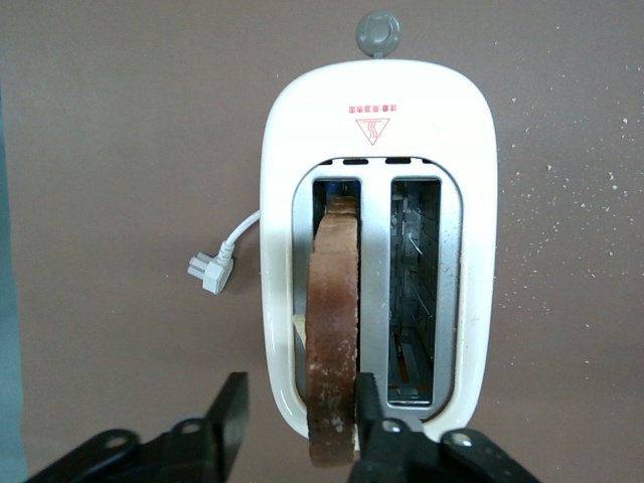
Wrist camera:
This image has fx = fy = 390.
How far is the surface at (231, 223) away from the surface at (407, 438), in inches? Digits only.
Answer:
11.8
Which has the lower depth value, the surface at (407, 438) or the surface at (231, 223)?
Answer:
surface at (407, 438)
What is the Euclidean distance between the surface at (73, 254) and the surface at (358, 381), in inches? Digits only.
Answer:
14.8
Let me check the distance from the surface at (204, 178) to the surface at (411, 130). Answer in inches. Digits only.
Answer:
9.5
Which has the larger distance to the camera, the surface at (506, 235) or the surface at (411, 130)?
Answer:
surface at (506, 235)
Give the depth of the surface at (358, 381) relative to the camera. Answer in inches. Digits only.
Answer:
5.8
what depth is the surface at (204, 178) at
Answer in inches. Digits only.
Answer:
14.7
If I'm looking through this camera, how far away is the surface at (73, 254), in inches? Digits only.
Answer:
15.8
